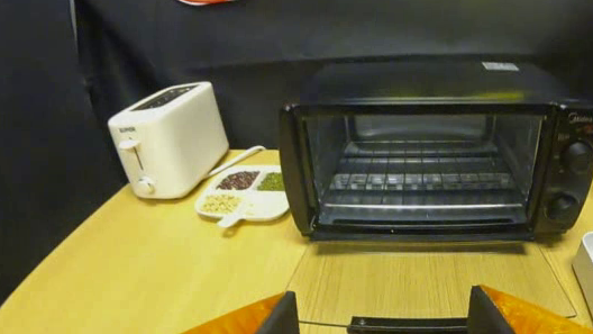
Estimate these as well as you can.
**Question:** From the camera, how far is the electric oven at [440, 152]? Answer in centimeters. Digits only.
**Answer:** 48.4

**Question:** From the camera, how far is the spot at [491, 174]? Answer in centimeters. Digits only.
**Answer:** 40.4

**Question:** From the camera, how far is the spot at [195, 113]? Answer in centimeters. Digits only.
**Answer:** 58.0

